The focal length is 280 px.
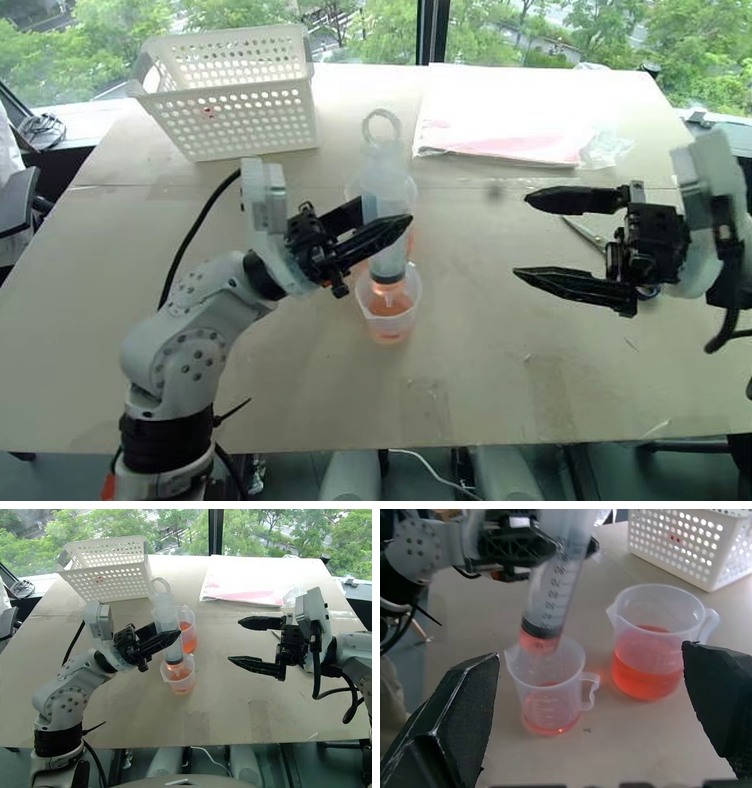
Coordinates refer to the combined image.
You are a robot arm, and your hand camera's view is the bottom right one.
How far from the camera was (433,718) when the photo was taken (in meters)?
0.061

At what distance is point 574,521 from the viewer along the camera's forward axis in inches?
7.22

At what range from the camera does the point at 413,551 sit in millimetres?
283

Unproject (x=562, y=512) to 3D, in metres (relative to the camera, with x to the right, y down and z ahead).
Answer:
(-0.002, -0.092, 0.183)

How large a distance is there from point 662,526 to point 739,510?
0.147 meters

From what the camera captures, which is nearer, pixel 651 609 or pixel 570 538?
pixel 570 538

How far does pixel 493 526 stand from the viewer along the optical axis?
225 millimetres

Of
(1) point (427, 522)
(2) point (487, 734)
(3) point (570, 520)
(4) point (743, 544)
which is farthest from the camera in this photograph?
(4) point (743, 544)

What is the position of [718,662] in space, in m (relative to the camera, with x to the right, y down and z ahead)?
(0.044, 0.004, 0.078)

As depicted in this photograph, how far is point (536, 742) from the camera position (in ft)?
0.966

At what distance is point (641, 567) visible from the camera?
581mm

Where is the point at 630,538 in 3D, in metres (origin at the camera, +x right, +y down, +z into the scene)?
(0.144, -0.244, 0.596)

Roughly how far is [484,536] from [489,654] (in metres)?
0.164

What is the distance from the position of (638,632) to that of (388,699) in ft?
2.575

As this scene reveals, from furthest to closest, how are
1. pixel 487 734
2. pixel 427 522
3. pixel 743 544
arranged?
pixel 743 544
pixel 427 522
pixel 487 734

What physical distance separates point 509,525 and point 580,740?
8.75 inches

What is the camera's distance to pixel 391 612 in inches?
13.01

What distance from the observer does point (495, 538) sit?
20.9 centimetres

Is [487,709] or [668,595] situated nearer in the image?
[487,709]

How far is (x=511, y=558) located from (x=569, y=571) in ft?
0.150

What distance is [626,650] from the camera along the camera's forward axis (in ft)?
0.976

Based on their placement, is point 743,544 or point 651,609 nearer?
point 651,609

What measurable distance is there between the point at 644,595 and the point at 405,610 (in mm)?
297
